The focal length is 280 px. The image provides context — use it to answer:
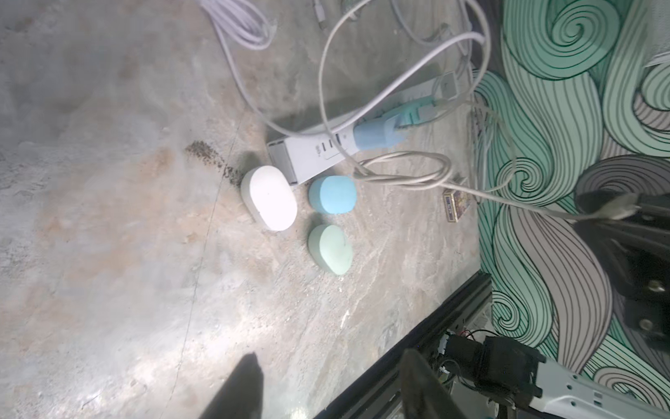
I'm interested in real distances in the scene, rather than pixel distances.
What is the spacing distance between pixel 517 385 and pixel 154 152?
1.742 ft

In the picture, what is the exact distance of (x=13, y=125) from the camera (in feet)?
0.516

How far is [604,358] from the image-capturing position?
0.623 metres

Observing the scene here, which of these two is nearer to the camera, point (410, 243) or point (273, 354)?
point (273, 354)

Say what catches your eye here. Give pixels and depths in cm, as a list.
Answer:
- white oval plastic case (269,198): 24.9 cm

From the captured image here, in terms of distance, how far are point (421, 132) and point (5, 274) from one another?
0.507m

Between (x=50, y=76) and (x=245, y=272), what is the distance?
0.610 ft

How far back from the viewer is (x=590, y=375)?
2.115 feet

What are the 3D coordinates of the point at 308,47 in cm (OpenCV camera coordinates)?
(-3.1, -17.2, 31.1)

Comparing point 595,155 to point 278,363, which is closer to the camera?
point 278,363

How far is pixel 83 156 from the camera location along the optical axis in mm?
179

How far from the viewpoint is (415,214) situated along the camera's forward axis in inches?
18.77

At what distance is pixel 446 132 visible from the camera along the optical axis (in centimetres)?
56.3

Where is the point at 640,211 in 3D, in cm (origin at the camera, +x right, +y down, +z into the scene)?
(16.0, 0.0, 14.9)

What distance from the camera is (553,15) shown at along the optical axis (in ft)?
1.958

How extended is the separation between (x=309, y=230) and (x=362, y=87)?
0.201 metres

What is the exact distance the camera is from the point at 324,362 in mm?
331

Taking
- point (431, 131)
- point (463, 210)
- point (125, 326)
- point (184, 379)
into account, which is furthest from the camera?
point (463, 210)
